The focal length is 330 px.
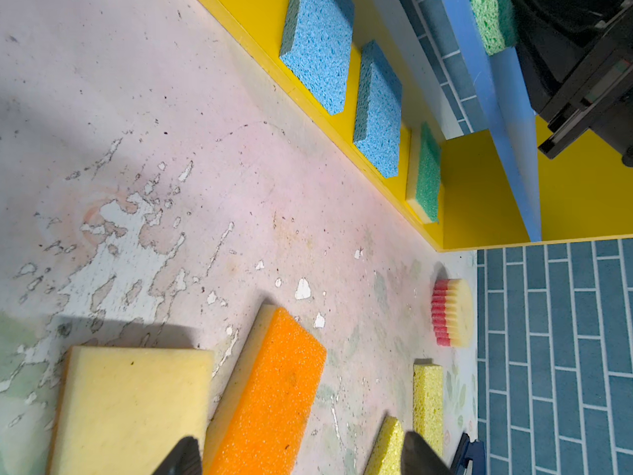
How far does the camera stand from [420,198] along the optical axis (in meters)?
0.459

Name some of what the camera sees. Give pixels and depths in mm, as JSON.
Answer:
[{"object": "green base sponge", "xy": [427, 172], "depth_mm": 476}, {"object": "round sponge", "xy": [450, 311], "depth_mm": 526}]

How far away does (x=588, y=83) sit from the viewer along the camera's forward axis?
0.665 ft

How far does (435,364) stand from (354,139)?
0.366 m

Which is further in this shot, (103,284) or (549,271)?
(549,271)

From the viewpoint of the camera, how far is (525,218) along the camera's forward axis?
0.440m

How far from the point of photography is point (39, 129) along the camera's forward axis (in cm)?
14.9

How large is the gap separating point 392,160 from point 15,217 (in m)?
0.342

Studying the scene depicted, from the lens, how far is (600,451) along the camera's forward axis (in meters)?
0.643

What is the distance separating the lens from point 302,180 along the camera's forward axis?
0.302m

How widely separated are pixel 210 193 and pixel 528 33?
226 mm

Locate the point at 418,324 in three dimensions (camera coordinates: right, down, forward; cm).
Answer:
(14.9, 12.2, 49.7)

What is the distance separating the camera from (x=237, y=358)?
8.90 inches

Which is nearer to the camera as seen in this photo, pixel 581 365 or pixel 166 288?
pixel 166 288

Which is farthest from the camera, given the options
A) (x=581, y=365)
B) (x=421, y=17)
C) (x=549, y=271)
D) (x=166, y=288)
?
(x=549, y=271)

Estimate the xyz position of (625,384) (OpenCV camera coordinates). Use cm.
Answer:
(58.4, 26.1, 65.6)

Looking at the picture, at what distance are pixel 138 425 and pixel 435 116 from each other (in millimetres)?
641

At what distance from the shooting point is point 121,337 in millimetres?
168
